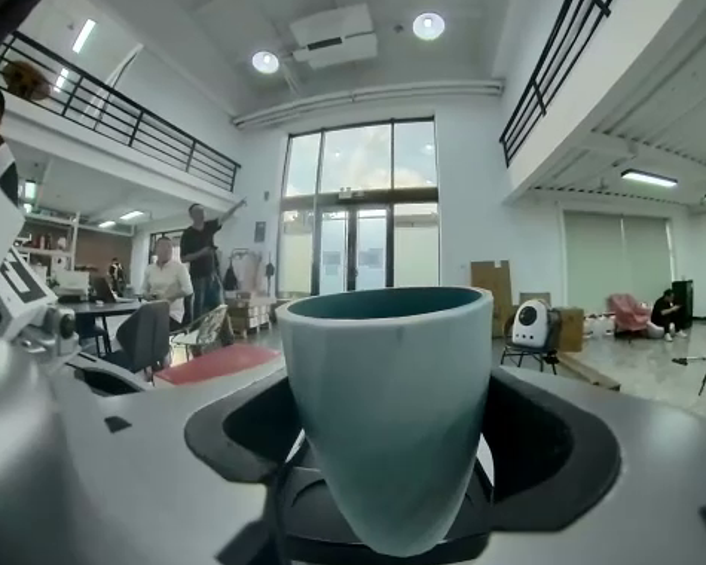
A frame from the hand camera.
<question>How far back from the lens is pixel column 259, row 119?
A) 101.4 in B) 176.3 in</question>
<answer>B</answer>
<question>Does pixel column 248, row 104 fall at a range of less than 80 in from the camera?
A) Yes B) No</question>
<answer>B</answer>
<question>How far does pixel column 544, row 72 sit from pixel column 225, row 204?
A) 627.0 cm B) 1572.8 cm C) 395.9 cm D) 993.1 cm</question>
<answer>A</answer>
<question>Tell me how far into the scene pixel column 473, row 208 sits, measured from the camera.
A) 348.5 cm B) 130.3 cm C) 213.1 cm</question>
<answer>A</answer>
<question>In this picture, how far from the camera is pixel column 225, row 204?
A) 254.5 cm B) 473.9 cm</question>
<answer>B</answer>
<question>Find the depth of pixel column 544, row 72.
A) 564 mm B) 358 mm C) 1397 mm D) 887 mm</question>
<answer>C</answer>
